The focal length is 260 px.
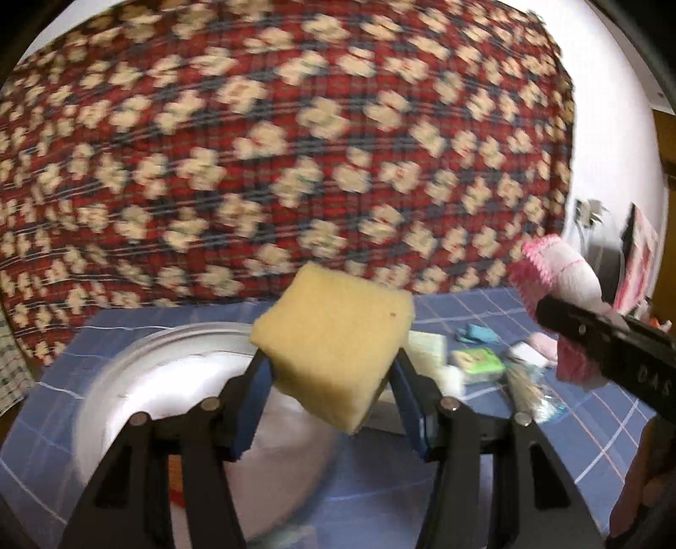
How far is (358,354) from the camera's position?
9.4 centimetres

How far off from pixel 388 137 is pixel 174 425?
45.8 cm

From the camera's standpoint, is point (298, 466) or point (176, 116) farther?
point (176, 116)

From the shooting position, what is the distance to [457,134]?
0.40m

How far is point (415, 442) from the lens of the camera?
0.07 meters

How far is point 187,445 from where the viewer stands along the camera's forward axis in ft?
0.17

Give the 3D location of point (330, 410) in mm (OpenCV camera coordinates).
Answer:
(0, 47, 93)

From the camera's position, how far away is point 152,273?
0.41 m

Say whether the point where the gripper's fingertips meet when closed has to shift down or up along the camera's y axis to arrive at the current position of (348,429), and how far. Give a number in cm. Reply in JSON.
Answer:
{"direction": "down", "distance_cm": 2.1}

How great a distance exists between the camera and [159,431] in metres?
0.06

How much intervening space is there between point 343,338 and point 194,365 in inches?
10.96

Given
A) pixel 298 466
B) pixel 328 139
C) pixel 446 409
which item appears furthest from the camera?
pixel 328 139

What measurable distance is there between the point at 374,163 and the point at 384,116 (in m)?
0.09

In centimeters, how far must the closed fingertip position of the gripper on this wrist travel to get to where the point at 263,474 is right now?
14.8

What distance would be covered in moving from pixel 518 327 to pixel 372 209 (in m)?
0.37

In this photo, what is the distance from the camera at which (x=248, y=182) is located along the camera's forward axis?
0.36 m

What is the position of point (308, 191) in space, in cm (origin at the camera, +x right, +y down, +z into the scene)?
(-3.6, -15.7, 39.5)

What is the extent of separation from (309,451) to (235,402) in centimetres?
16.5

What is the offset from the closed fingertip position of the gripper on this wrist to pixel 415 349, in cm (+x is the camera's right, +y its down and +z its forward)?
(9.8, 3.4, 15.0)

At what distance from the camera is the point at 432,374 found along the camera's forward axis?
242mm

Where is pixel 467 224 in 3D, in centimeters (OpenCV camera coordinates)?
(30.0, -14.0, 49.5)

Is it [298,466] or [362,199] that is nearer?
[298,466]

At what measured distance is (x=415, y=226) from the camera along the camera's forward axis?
18.55 inches

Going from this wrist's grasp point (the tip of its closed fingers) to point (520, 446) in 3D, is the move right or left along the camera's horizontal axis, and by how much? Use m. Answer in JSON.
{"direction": "right", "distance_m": 0.055}

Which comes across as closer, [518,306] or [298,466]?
[298,466]

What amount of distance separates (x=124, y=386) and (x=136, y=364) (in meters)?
0.04

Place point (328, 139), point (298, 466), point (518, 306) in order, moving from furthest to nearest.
point (518, 306) → point (328, 139) → point (298, 466)
